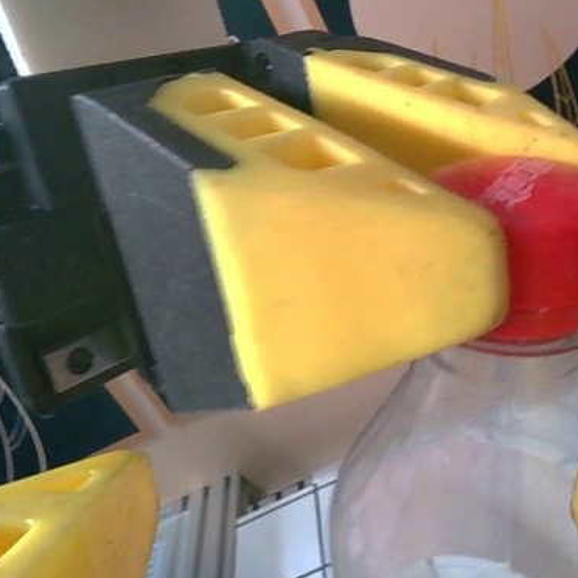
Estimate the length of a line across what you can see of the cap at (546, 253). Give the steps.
Real span ~ 2.6 cm
Opposite edges: (516, 158), (571, 332)
Span in the image = sqrt((571 - 516)**2 + (332 - 158)**2) = 182 px
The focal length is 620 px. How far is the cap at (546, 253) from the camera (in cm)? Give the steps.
Distance = focal length * real span / span in the image = 620 * 2.6 / 182 = 8.9 cm
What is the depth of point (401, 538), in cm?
10.0
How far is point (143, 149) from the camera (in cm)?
8.8
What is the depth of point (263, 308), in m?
0.082
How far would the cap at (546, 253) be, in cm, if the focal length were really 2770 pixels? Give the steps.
Distance = focal length * real span / span in the image = 2770 * 2.6 / 182 = 39.6 cm
